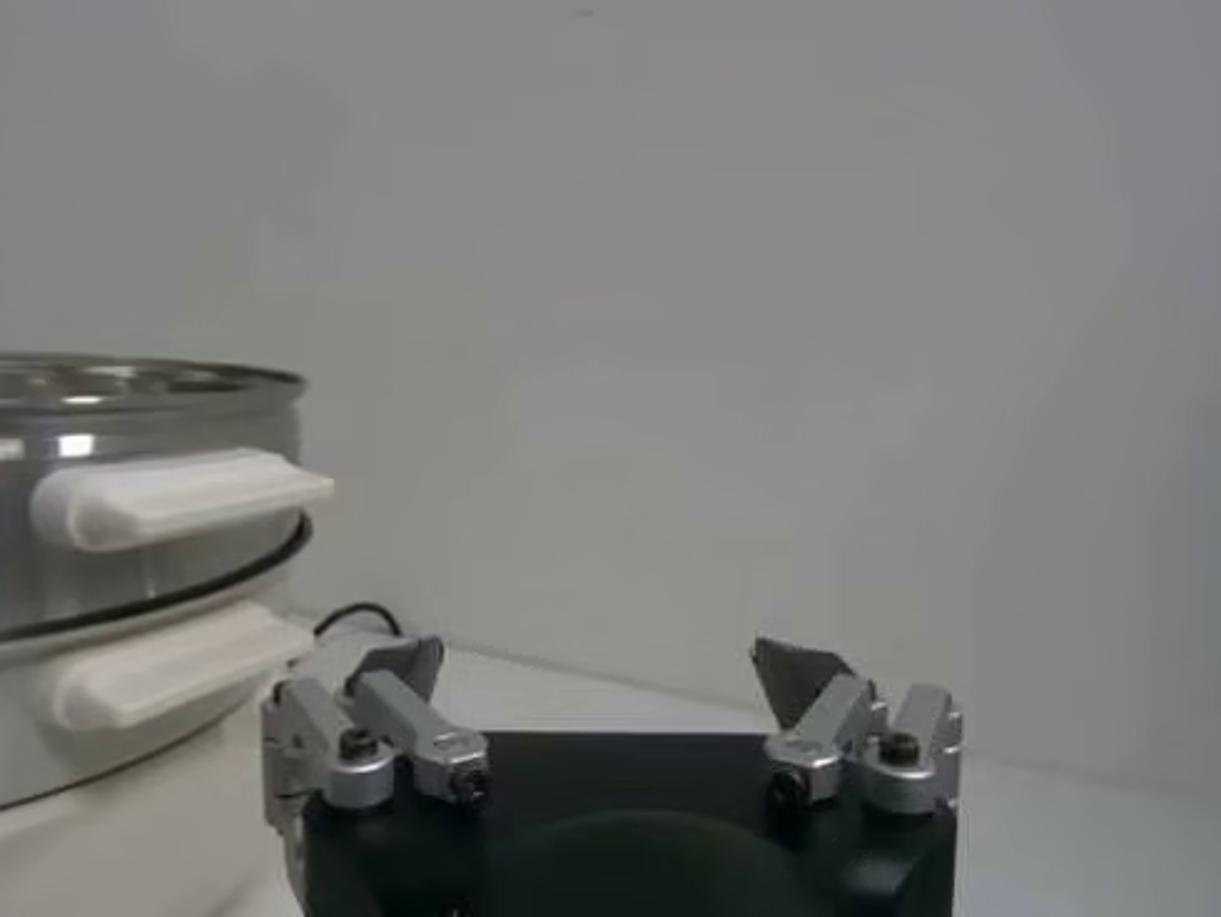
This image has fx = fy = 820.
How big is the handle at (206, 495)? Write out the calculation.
Real size ~ 9.6 cm
Edge pixels: (32, 517), (329, 480)
Size in pixels = sqrt((329 - 32)**2 + (517 - 480)**2) = 299 px
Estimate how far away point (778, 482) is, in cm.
53.3
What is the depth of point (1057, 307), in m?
0.459
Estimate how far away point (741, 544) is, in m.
0.549
